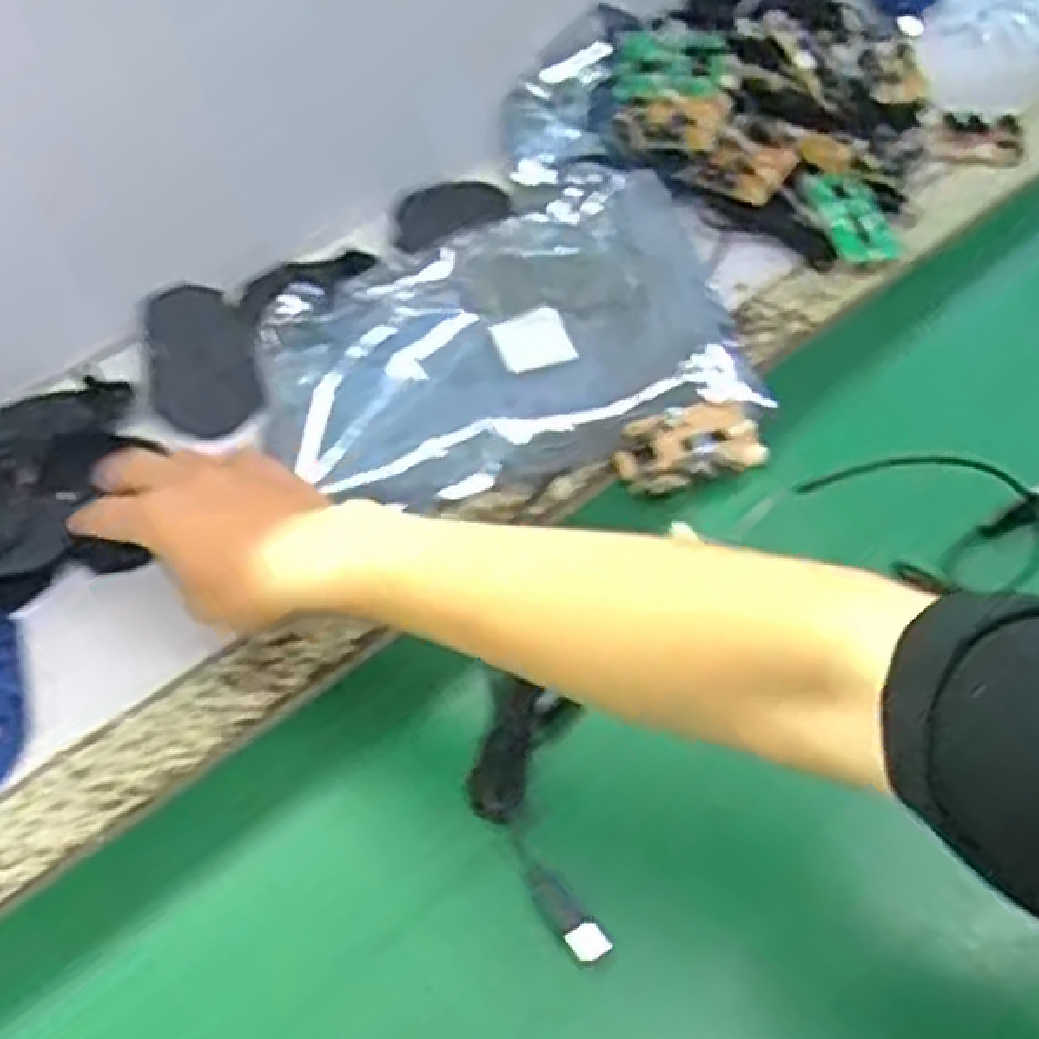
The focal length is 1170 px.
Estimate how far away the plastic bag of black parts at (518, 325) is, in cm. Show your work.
Opposite edges: (263, 444), (711, 275)
True size ≈ 28.6 cm
Size in the image = √((711 − 263)² + (444 − 275)²) = 479 px
Distance = focal length × true size ÷ size in the image = 1170 × 28.6 ÷ 479 = 69.9 cm
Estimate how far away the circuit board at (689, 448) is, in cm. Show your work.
Opposite edges: (613, 468), (759, 424)
True size ≈ 8.5 cm
Size in the image = √((759 − 613)² + (468 − 424)²) = 152 px
Distance = focal length × true size ÷ size in the image = 1170 × 8.5 ÷ 152 = 65.4 cm
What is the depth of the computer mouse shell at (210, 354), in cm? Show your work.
Opposite edges: (203, 285), (203, 445)
True size ≈ 9.8 cm
Size in the image = 445 − 285 = 160 px
Distance = focal length × true size ÷ size in the image = 1170 × 9.8 ÷ 160 = 71.7 cm
